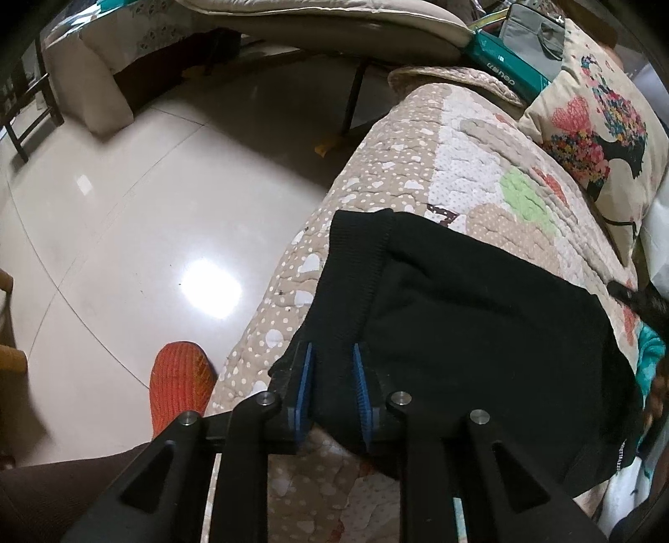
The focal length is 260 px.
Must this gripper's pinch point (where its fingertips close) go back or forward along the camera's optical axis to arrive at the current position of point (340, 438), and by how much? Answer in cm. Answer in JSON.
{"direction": "back", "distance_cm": 2.4}

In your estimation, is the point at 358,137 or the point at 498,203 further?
the point at 358,137

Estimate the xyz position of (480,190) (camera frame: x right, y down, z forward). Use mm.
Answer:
(126, -78, 185)

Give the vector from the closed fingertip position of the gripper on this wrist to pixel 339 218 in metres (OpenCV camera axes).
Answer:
(0.003, -0.069, 0.008)

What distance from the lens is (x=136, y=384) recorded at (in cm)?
34.0

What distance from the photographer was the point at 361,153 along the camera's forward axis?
0.840ft

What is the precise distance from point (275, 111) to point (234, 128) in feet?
0.493

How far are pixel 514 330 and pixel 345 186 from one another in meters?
0.176

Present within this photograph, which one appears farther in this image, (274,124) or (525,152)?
(274,124)

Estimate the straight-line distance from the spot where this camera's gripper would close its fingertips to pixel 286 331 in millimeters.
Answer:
35

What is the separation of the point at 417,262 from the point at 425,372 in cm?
5.7

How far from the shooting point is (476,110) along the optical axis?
0.254 m

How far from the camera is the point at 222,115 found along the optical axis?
603 mm

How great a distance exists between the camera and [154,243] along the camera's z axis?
0.438 m

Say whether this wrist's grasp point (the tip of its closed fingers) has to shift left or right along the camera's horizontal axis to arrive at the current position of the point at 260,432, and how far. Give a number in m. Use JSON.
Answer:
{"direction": "left", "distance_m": 0.021}

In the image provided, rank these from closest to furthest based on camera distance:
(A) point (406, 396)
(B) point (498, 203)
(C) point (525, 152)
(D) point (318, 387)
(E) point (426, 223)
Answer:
(A) point (406, 396)
(D) point (318, 387)
(E) point (426, 223)
(B) point (498, 203)
(C) point (525, 152)

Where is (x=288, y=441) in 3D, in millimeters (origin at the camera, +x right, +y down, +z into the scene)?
(-13, 47, 64)

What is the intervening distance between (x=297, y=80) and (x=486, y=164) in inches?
35.60

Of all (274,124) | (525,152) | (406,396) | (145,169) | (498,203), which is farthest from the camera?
(274,124)

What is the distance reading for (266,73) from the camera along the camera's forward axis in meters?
0.739

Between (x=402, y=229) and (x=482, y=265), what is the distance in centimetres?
5.7

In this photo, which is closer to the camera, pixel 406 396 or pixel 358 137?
pixel 406 396

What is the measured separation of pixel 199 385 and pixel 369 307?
1.077 feet

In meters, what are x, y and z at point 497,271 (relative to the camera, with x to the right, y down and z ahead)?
(0.103, -0.006, 0.138)

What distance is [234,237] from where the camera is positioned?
48.9cm

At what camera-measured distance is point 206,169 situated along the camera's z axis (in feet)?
1.729

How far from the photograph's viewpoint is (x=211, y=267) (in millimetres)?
456
